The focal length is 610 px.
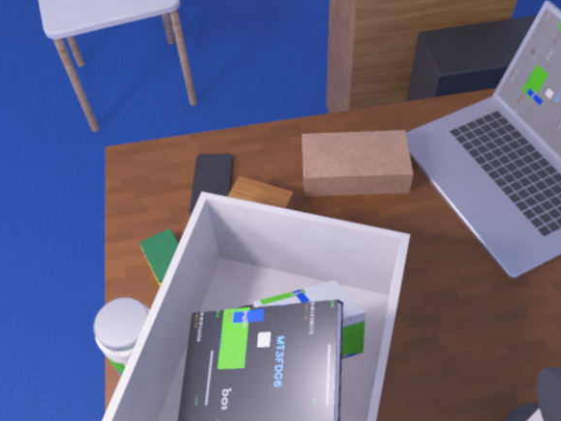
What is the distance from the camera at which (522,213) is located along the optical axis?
1022 mm

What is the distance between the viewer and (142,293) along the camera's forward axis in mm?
978

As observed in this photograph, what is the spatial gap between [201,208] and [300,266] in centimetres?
19.5

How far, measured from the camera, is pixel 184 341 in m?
0.91

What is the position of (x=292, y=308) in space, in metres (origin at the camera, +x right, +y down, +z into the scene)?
(0.014, 0.117, 0.722)

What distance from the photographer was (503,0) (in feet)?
5.39

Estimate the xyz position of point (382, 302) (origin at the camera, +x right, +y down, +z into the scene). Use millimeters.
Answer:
(159, 143, 949)

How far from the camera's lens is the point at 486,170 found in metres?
1.08

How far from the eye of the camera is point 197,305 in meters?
0.94

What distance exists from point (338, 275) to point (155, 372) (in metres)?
0.31

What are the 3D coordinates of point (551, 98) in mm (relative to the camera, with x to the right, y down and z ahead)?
(478, -197, 1063)

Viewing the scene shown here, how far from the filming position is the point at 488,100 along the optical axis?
117.3 centimetres

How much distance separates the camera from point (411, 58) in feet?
5.77

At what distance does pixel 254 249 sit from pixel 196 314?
0.609 feet

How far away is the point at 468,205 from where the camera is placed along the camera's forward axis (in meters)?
1.03

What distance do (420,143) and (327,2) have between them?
1739 mm

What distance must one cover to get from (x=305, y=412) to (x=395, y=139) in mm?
562
